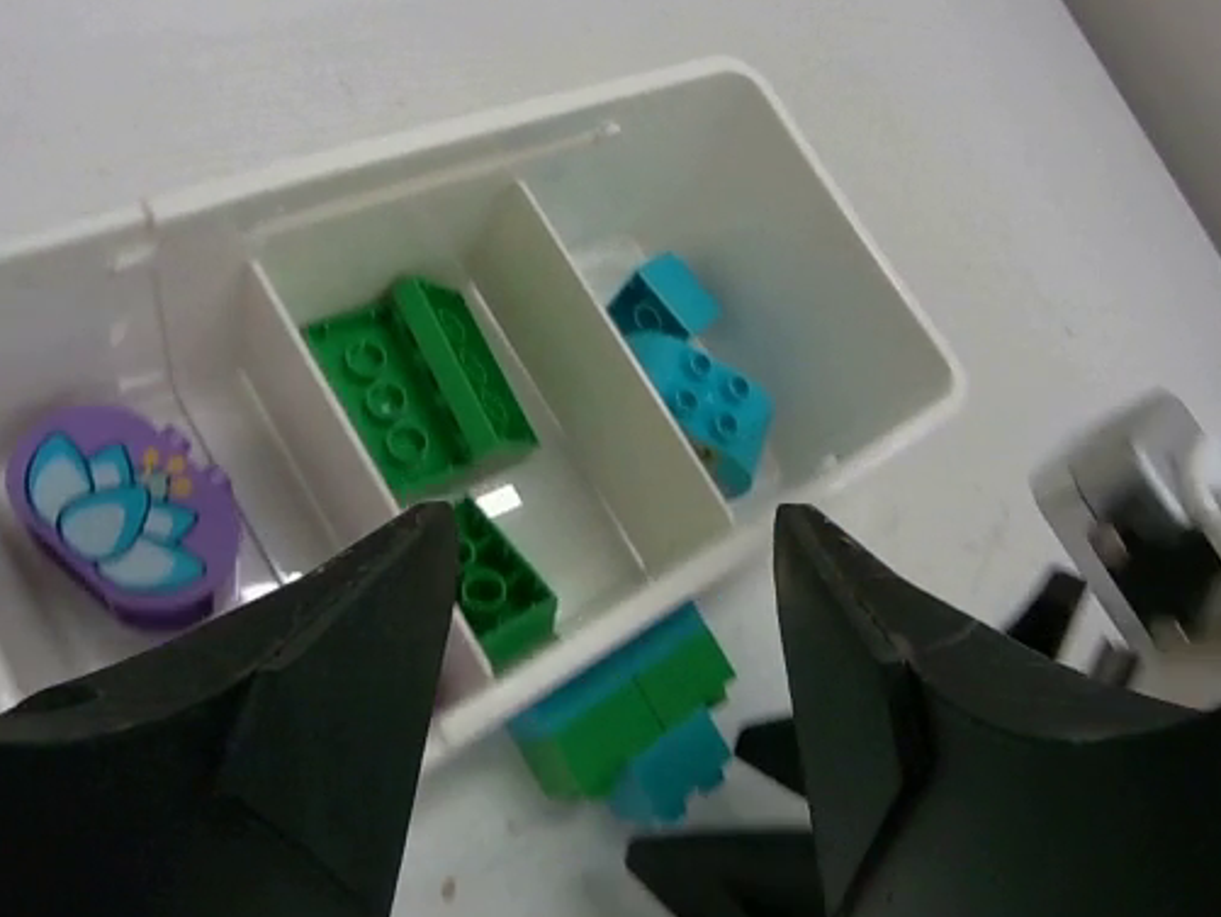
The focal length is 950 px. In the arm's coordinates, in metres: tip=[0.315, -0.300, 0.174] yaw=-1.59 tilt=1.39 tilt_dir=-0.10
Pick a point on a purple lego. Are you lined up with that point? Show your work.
Purple lego: at (110, 492)
Where the gripper would land, going straight down: (473, 663)
Error right in the picture ≈ -0.092 m
Error up in the picture ≈ 0.041 m
Picture right, in the arm's axes = (cos(yaw), sin(yaw)) = (cos(-1.59), sin(-1.59)) = (-0.019, -1.000)
Picture up, in the arm's axes = (-sin(yaw), cos(yaw)) = (1.000, -0.019)
Move = error right × picture right + error up × picture up = -0.092 × (-0.019, -1.000) + 0.041 × (1.000, -0.019) = (0.043, 0.091) m
Goal = tip + move = (0.315, -0.300) + (0.043, 0.091) = (0.358, -0.209) m
Distance to move = √(0.043² + 0.091²) = 0.101 m
Lined up (within 0.02 m)? 0.101 ≥ 0.02, so no
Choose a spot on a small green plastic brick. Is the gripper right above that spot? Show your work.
Small green plastic brick: at (477, 392)
Where the gripper would land, going straight down: (473, 663)
Error right in the picture ≈ 0.002 m
Error up in the picture ≈ 0.095 m
Picture right, in the arm's axes = (cos(yaw), sin(yaw)) = (cos(-1.59), sin(-1.59)) = (-0.019, -1.000)
Picture up, in the arm's axes = (-sin(yaw), cos(yaw)) = (1.000, -0.019)
Move = error right × picture right + error up × picture up = 0.002 × (-0.019, -1.000) + 0.095 × (1.000, -0.019) = (0.095, -0.004) m
Goal = tip + move = (0.315, -0.300) + (0.095, -0.004) = (0.410, -0.304) m
Distance to move = √(0.095² + (-0.004)²) = 0.095 m
Lined up (within 0.02 m)? 0.095 ≥ 0.02, so no
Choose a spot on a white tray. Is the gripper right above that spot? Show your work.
White tray: at (164, 307)
Where the gripper would land, going straight down: (473, 663)
Error right in the picture ≈ -0.088 m
Error up in the picture ≈ 0.085 m
Picture right, in the arm's axes = (cos(yaw), sin(yaw)) = (cos(-1.59), sin(-1.59)) = (-0.019, -1.000)
Picture up, in the arm's axes = (-sin(yaw), cos(yaw)) = (1.000, -0.019)
Move = error right × picture right + error up × picture up = -0.088 × (-0.019, -1.000) + 0.085 × (1.000, -0.019) = (0.087, 0.086) m
Goal = tip + move = (0.315, -0.300) + (0.087, 0.086) = (0.402, -0.214) m
Distance to move = √(0.087² + 0.086²) = 0.122 m
Lined up (within 0.02 m)? 0.122 ≥ 0.02, so no
